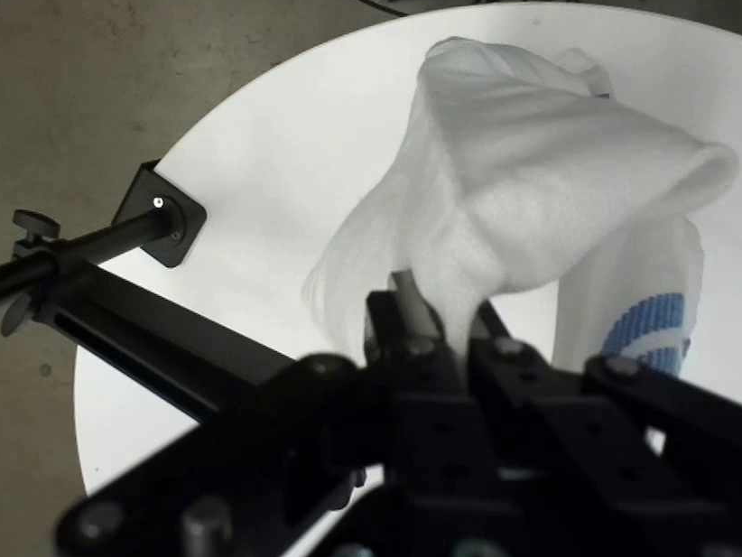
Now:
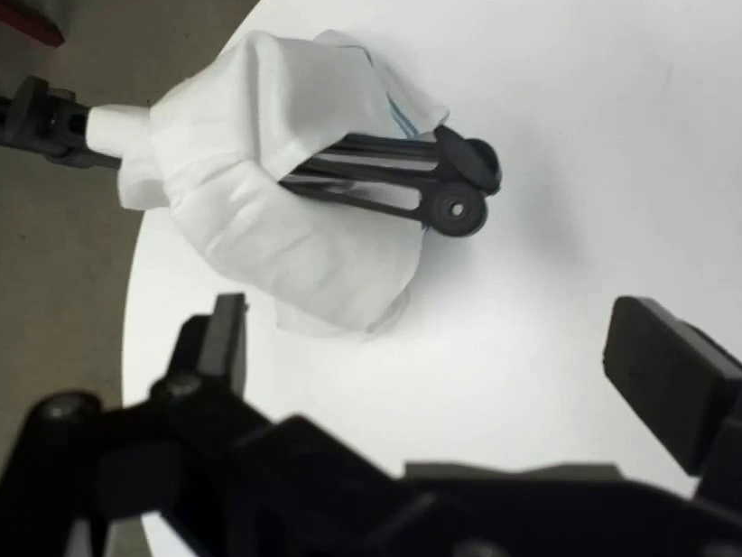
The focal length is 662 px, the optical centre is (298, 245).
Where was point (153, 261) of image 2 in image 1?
hidden
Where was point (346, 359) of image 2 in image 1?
hidden
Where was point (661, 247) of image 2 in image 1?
hidden
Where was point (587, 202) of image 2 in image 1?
hidden
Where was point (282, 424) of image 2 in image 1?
on the gripper
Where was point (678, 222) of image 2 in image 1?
hidden
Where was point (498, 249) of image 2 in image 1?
hidden
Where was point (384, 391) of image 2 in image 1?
hidden
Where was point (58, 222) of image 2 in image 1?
[22, 78]
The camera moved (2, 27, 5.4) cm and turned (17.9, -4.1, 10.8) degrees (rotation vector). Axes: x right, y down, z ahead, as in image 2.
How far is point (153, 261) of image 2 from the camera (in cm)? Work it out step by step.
In image 1: hidden, so can't triangulate
Estimated depth ≈ 63.7 cm
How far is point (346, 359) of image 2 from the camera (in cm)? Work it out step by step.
In image 1: hidden, so can't triangulate
Estimated depth ≈ 57.9 cm
